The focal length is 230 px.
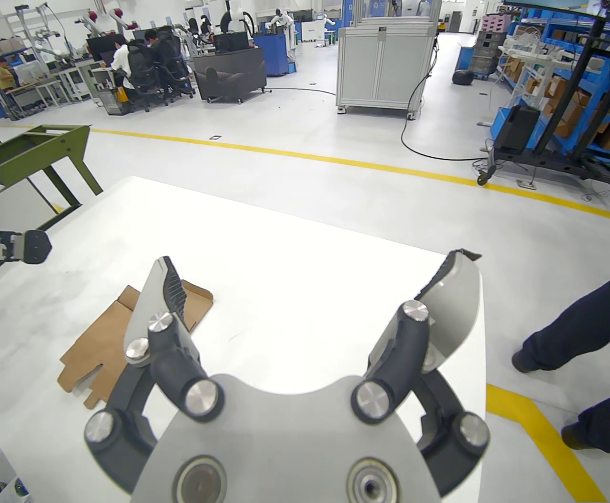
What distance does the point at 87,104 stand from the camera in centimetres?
434.2

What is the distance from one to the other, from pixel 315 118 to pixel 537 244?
2.409 meters

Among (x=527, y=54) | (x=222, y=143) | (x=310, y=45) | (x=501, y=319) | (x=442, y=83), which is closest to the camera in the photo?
(x=501, y=319)

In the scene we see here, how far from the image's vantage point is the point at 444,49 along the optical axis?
4.743m

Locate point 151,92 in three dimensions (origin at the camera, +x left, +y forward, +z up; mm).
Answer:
(2227, 3426, 2261)

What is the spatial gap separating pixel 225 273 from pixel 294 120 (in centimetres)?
271.3

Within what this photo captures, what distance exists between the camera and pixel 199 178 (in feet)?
6.274

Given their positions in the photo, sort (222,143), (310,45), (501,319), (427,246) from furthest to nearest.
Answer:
(310,45) > (222,143) > (427,246) > (501,319)

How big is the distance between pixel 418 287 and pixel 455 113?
3.292 metres

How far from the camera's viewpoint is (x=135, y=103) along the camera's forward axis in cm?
353.4

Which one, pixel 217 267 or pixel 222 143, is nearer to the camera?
pixel 217 267

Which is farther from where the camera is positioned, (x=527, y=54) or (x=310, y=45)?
(x=310, y=45)

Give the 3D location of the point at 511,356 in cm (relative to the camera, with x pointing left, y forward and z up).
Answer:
(-83.6, 80.3, -45.6)

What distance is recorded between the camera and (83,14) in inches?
153.86

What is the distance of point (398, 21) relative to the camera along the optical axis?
2.077m

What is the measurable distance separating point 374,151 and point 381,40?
1171mm

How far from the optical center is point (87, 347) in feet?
1.098

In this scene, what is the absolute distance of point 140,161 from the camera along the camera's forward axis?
226.7cm

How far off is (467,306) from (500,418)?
1.035 meters

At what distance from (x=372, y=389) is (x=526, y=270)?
5.006ft

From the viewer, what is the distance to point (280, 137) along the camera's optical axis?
2.384m

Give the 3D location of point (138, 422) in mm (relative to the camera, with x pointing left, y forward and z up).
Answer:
(47, 64, -55)

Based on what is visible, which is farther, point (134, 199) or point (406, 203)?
point (406, 203)
